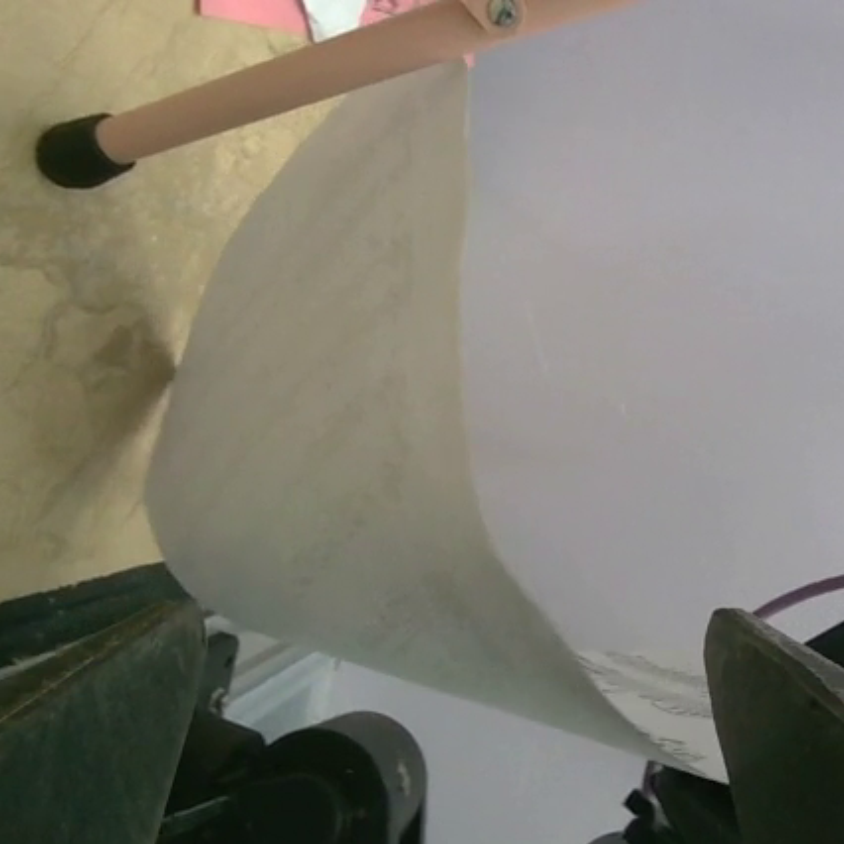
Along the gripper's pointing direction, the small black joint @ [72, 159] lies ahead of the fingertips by 161 mm.
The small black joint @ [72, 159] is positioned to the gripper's left.
